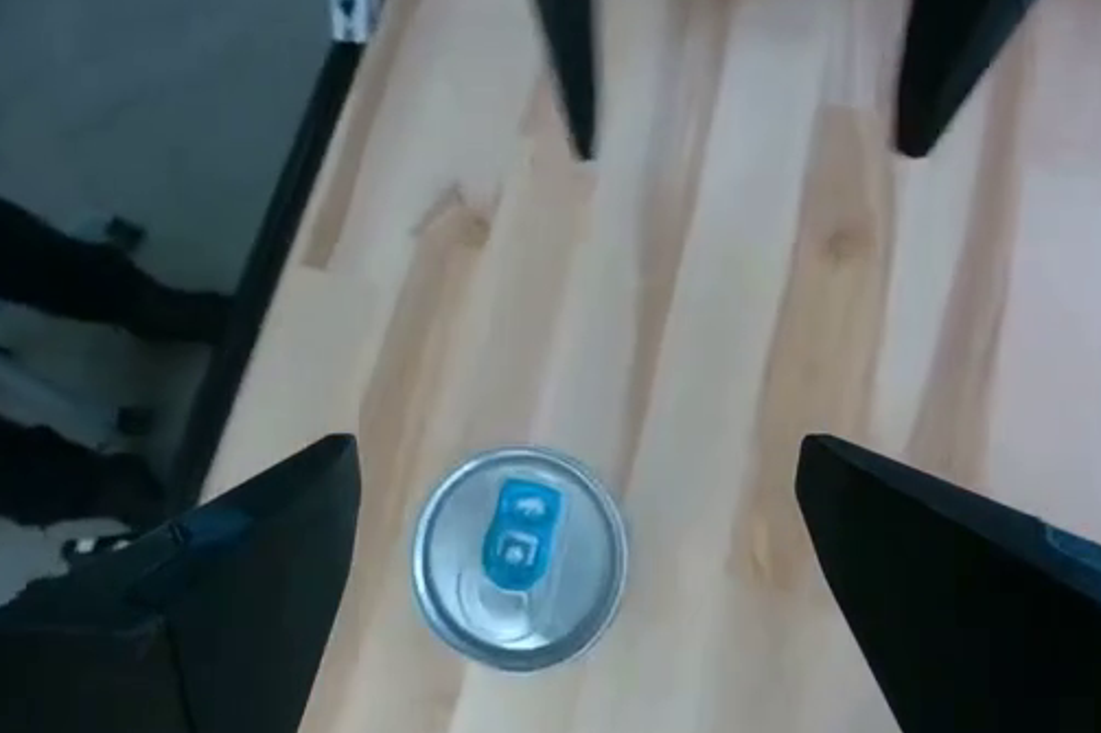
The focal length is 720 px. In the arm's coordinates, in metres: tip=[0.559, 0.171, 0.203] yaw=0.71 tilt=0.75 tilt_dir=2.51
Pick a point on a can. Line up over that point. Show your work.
Can: pixel (522, 530)
Going straight down, the gripper lands at: (633, 527)
Offset right in the picture ≈ -0.025 m
Offset up in the picture ≈ -0.001 m
Picture right, in the arm's axes = (cos(yaw), sin(yaw)) = (cos(0.71), sin(0.71)) = (0.758, 0.652)
Picture up, in the arm's axes = (-sin(yaw), cos(yaw)) = (-0.652, 0.758)
Move = offset right × picture right + offset up × picture up = -0.025 × (0.758, 0.652) + (-0.001) × (-0.652, 0.758) = (-0.018, -0.017) m
Goal = tip + move = (0.559, 0.171) + (-0.018, -0.017) = (0.541, 0.154) m
Length of the move = √((-0.018)² + (-0.017)²) = 0.025 m
Lined up already (within 0.02 m)? 0.025 ≥ 0.02, so no
